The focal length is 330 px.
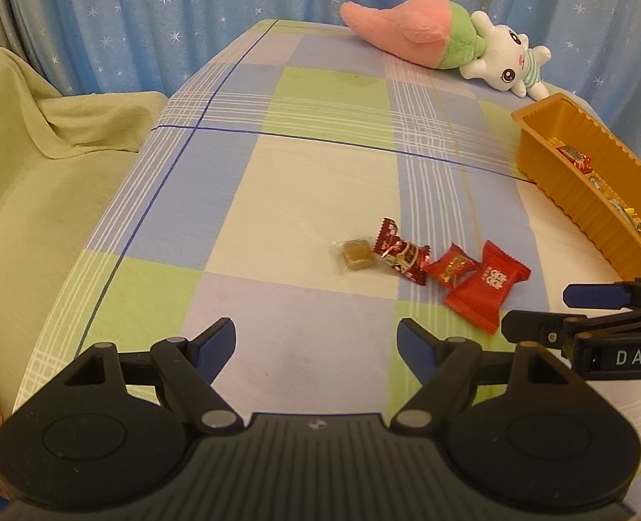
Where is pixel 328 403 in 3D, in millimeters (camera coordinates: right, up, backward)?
(5, -91, -198)

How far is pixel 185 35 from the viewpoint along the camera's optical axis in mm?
653

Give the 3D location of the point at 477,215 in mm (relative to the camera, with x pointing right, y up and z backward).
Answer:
(153, 42, -296)

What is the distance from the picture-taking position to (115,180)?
0.746 meters

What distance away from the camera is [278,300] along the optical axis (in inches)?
9.24

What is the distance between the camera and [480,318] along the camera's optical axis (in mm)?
223

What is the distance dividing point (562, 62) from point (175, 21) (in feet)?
3.149

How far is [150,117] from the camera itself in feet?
2.357

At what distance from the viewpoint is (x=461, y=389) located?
0.072 m

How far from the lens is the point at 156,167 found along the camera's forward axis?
0.299 meters

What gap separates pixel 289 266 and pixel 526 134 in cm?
28.8

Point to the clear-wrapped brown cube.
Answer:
(355,255)

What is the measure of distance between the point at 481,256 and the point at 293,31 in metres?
0.539

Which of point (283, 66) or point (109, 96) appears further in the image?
point (109, 96)

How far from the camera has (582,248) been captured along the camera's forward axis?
0.935 feet

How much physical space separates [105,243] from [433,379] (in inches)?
10.90

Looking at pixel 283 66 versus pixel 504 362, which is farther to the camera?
pixel 283 66

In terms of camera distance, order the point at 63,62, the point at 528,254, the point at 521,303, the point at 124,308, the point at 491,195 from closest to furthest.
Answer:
the point at 124,308 < the point at 521,303 < the point at 528,254 < the point at 491,195 < the point at 63,62
